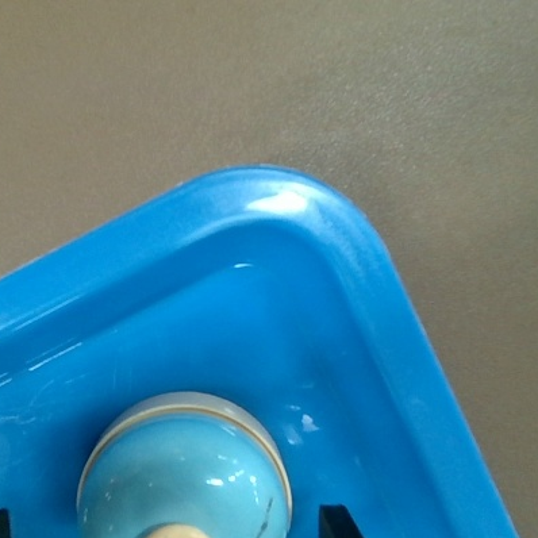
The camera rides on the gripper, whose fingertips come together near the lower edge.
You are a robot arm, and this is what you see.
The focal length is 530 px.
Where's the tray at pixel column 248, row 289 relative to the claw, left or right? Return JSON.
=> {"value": "right"}
